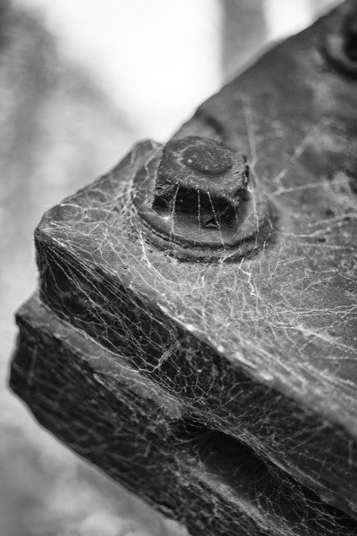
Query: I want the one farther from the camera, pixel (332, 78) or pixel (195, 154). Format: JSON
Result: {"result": "pixel (332, 78)"}
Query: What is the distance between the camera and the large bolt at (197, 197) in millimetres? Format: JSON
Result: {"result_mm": 308}
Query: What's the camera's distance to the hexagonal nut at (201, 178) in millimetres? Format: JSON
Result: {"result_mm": 309}
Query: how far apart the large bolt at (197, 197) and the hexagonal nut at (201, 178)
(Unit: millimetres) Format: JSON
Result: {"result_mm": 7}
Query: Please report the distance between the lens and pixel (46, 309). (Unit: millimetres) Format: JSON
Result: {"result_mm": 343}
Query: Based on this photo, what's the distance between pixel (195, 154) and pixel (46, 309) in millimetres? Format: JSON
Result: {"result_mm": 80}
